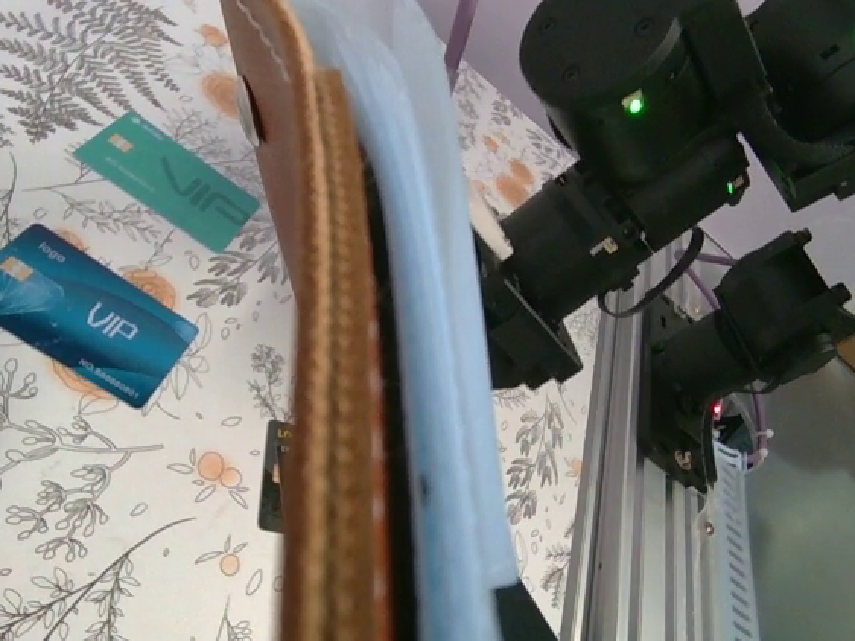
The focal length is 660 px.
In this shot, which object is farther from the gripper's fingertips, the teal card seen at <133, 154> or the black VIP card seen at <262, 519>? the teal card
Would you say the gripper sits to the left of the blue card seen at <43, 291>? no
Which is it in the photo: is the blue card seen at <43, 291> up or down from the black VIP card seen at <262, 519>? up
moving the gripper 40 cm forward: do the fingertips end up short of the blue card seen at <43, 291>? no
